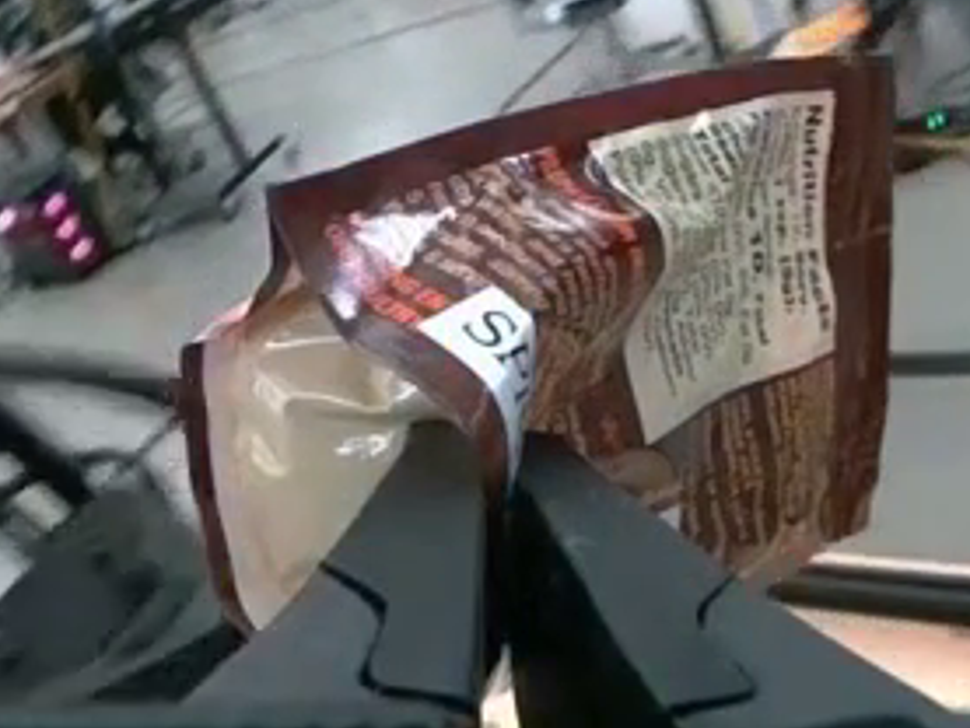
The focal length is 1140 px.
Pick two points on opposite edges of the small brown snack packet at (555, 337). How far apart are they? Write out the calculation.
True size ≈ 8.3 cm
Opposite edges: (186, 371), (887, 308)
Size in pixels = sqrt((887 - 186)^2 + (371 - 308)^2) = 704 px
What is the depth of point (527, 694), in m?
0.089
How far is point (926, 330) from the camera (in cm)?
233.0
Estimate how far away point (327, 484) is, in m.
0.112
